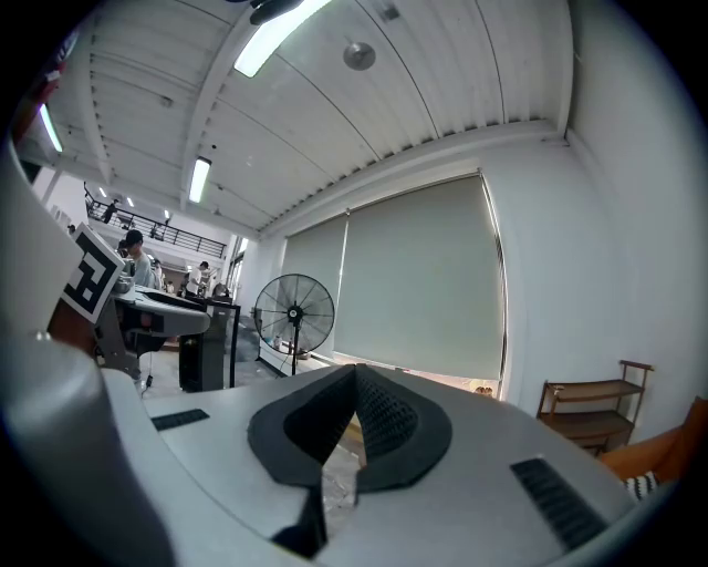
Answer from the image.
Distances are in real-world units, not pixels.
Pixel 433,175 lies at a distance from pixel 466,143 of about 0.48 meters.
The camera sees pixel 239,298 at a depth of 4.12 meters.
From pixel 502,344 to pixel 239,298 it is 5.44 meters.
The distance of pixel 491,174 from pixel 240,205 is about 3.93 meters.
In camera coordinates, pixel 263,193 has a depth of 2.45 meters.
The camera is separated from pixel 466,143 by 1.16 meters.
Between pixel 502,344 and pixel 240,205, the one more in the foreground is pixel 502,344.
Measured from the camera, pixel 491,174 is 1.10 meters away.
